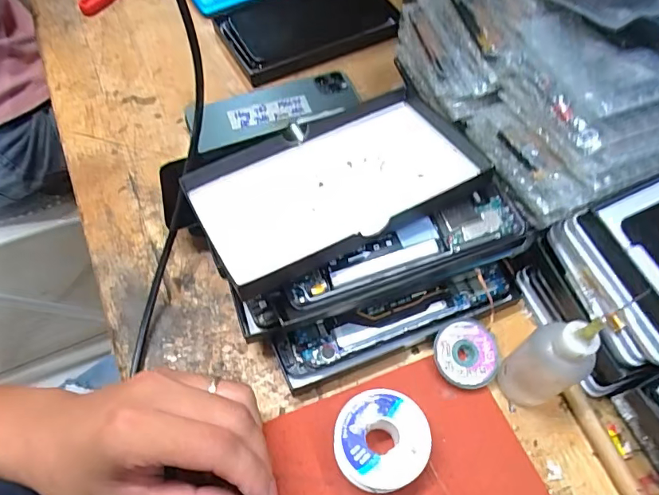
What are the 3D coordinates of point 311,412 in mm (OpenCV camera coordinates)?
(-12, 109, 306)

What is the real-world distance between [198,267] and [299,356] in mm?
110

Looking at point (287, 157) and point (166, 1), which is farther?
point (166, 1)

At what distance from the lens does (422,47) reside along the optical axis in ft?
1.151

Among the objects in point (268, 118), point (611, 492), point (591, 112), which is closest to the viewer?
point (591, 112)

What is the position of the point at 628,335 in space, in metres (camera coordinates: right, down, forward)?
(0.174, 0.051, 0.272)

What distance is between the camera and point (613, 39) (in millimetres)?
267

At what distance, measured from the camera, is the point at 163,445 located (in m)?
0.225

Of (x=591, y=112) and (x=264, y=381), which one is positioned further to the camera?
(x=264, y=381)

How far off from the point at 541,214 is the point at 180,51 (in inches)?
15.04

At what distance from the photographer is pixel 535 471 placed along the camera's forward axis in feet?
0.934

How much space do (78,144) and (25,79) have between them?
30.5cm

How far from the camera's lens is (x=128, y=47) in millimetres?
494

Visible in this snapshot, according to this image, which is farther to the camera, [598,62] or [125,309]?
[125,309]

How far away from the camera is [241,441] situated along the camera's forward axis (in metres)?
0.242

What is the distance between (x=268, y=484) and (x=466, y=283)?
0.620ft

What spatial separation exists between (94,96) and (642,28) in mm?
428

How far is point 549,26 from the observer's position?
0.944 ft

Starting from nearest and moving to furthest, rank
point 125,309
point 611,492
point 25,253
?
point 611,492, point 125,309, point 25,253

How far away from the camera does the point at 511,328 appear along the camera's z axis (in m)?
0.341

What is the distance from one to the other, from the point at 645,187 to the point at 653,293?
0.064 meters

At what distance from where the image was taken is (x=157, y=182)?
40.5 centimetres

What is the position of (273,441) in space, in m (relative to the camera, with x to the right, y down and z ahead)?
(-0.035, 0.124, 0.296)
